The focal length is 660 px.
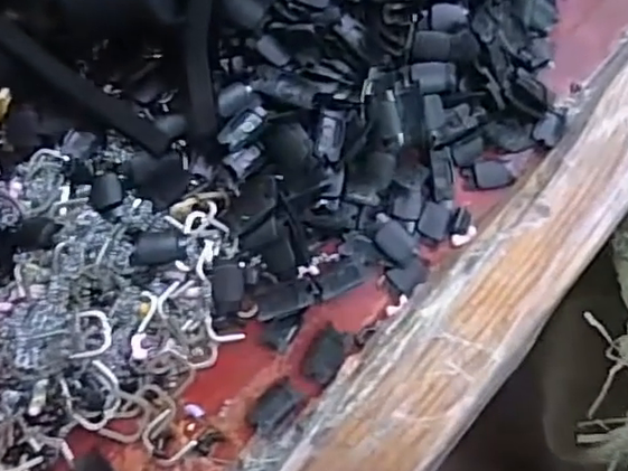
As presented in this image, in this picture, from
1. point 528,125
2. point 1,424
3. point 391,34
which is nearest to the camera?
point 1,424

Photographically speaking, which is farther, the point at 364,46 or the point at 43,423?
the point at 364,46

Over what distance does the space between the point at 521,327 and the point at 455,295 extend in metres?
0.031

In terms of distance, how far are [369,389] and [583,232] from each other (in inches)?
4.64

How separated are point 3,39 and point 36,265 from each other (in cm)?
9.3

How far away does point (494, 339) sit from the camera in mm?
282

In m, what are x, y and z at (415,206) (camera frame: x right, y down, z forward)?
(0.046, -0.014, 0.302)

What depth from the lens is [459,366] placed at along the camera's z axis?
277 mm

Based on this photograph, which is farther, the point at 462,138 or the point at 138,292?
the point at 462,138

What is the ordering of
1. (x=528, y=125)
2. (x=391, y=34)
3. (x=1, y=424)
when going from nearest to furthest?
(x=1, y=424)
(x=391, y=34)
(x=528, y=125)

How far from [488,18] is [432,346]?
154mm

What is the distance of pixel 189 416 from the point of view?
27.4cm

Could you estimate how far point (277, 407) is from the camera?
276 millimetres

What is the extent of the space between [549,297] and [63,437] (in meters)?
0.209

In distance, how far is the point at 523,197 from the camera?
0.985 feet

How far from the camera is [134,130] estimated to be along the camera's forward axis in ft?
0.900

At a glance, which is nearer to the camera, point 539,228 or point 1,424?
point 1,424

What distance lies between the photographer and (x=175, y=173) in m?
0.278

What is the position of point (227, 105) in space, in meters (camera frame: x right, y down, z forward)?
(-0.037, -0.055, 0.274)

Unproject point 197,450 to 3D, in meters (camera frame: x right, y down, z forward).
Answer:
(-0.048, 0.087, 0.272)

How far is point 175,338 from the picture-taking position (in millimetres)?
273

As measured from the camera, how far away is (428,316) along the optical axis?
282 millimetres

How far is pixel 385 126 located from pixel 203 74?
0.083 metres
